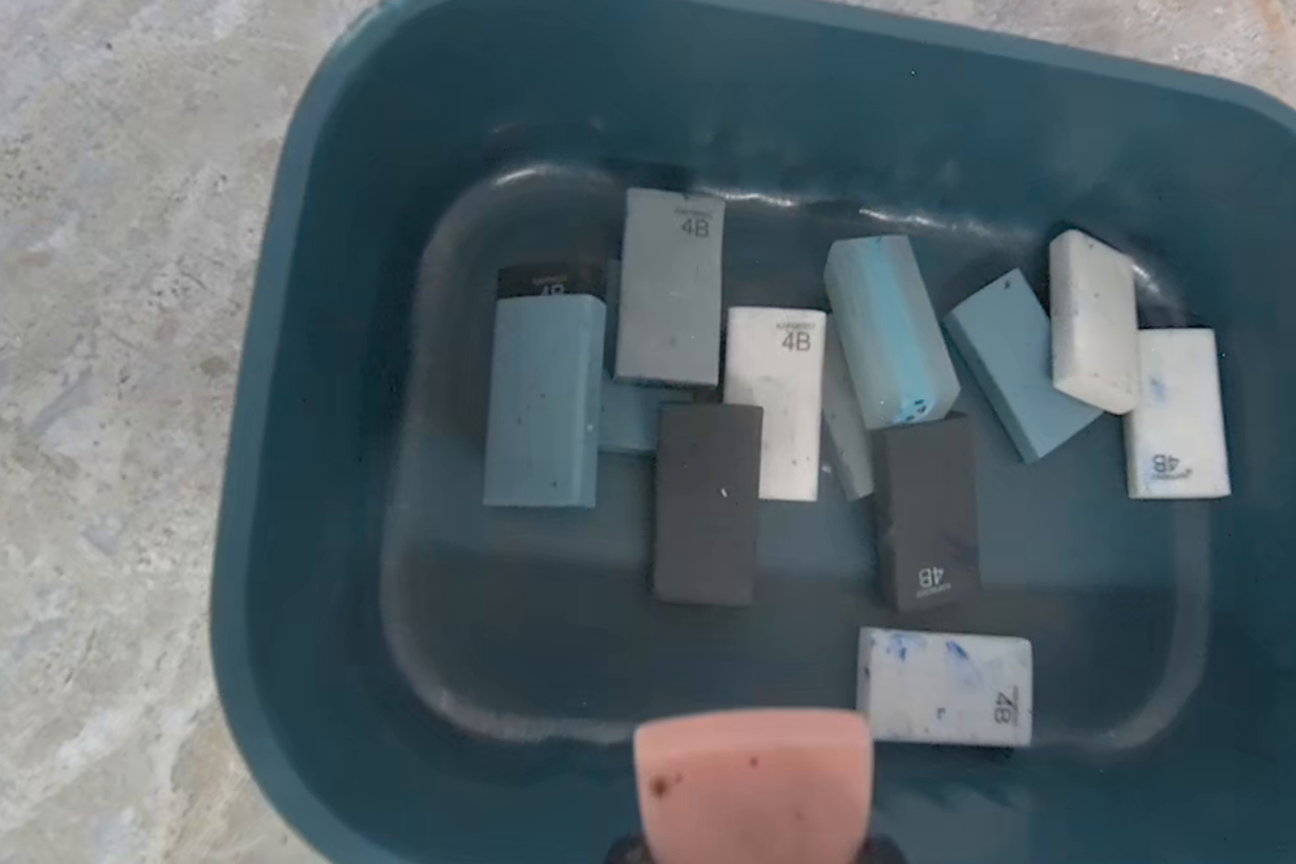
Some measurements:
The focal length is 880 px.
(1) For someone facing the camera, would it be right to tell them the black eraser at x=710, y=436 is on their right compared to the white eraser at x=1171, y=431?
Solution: yes
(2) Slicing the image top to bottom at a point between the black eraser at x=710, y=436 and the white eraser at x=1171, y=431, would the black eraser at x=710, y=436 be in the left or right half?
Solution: left
